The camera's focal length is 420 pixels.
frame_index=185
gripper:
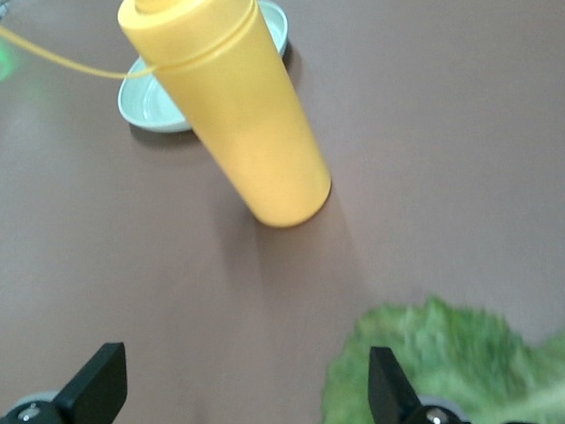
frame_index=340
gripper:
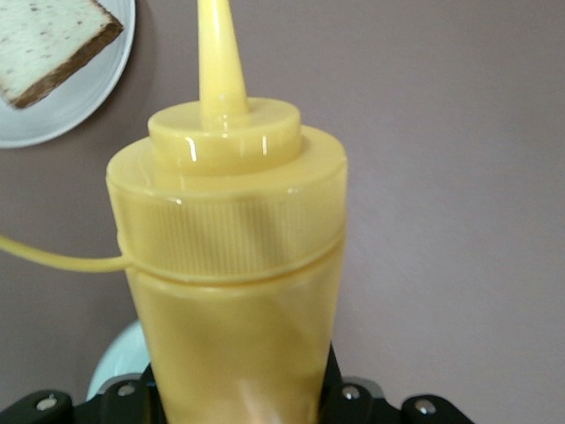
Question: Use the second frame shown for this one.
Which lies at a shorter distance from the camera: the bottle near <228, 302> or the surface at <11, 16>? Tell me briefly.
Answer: Looks like the bottle near <228, 302>.

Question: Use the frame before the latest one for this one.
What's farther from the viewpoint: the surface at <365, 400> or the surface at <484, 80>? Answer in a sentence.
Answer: It would be the surface at <484, 80>.

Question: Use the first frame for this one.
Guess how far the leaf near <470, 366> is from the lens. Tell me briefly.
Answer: Roughly 19.8 cm from the viewpoint.

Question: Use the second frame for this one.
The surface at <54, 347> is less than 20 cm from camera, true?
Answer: no

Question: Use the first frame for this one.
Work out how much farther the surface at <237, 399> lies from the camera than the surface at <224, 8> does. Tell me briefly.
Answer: Roughly 6.1 cm farther from the camera.

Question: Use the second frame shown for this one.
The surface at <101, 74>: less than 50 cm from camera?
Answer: yes

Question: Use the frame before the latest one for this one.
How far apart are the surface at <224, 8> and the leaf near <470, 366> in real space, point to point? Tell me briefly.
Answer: approx 20.0 cm

